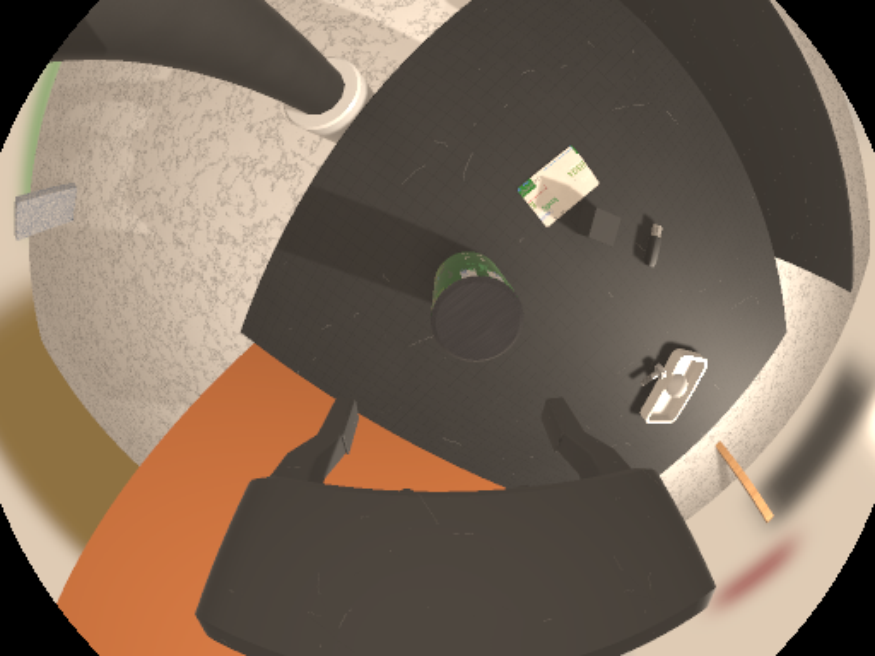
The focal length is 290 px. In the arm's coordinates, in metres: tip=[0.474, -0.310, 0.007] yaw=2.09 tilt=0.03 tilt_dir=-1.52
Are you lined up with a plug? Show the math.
Plug: pixel (653, 246)
Where the gripper would land: (449, 329)
Error right in the image ≈ 0.252 m
Error up in the image ≈ 0.072 m
Image right, in the arm's axes = (cos(yaw), sin(yaw)) = (cos(2.09), sin(2.09)) = (-0.496, 0.868)
Image up, in the arm's axes = (-sin(yaw), cos(yaw)) = (-0.868, -0.496)
Move = error right * image right + error up * image up = 0.252 * (-0.496, 0.868) + 0.072 * (-0.868, -0.496) = (-0.187, 0.183) m
Target = tip + move = (0.474, -0.310) + (-0.187, 0.183) = (0.287, -0.127) m
Length of the move = sqrt((-0.187)^2 + 0.183^2) = 0.262 m
Lined up (within 0.02 m)? 0.262 >= 0.02, so no
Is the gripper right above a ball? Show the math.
Ball: pixel (677, 385)
Where the gripper would land: (449, 329)
Error right in the image ≈ 0.365 m
Error up in the image ≈ -0.123 m
Image right, in the arm's axes = (cos(yaw), sin(yaw)) = (cos(2.09), sin(2.09)) = (-0.496, 0.868)
Image up, in the arm's axes = (-sin(yaw), cos(yaw)) = (-0.868, -0.496)
Move = error right * image right + error up * image up = 0.365 * (-0.496, 0.868) + (-0.123) * (-0.868, -0.496) = (-0.074, 0.378) m
Target = tip + move = (0.474, -0.310) + (-0.074, 0.378) = (0.400, 0.068) m
Length of the move = sqrt((-0.074)^2 + 0.378^2) = 0.385 m
Lined up (within 0.02 m)? 0.385 >= 0.02, so no
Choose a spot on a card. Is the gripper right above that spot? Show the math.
Card: pixel (557, 187)
Where the gripper would land: (449, 329)
Error right in the image ≈ 0.118 m
Error up in the image ≈ 0.122 m
Image right, in the arm's axes = (cos(yaw), sin(yaw)) = (cos(2.09), sin(2.09)) = (-0.496, 0.868)
Image up, in the arm's axes = (-sin(yaw), cos(yaw)) = (-0.868, -0.496)
Move = error right * image right + error up * image up = 0.118 * (-0.496, 0.868) + 0.122 * (-0.868, -0.496) = (-0.164, 0.042) m
Target = tip + move = (0.474, -0.310) + (-0.164, 0.042) = (0.310, -0.268) m
Length of the move = sqrt((-0.164)^2 + 0.042^2) = 0.169 m
Lined up (within 0.02 m)? 0.169 >= 0.02, so no
